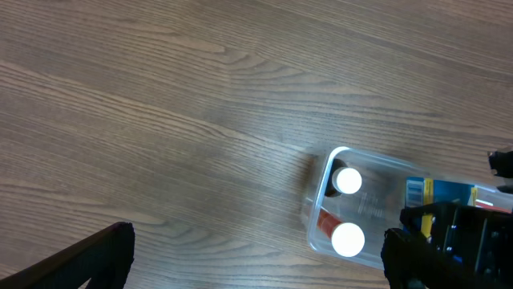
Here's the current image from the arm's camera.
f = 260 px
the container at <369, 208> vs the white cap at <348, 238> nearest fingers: the white cap
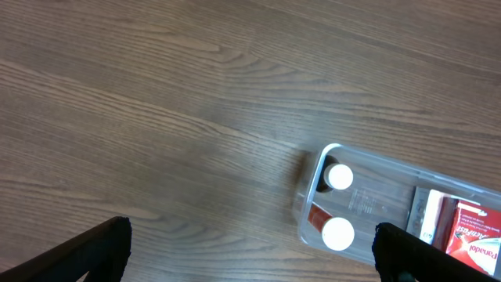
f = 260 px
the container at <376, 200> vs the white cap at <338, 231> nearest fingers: the white cap
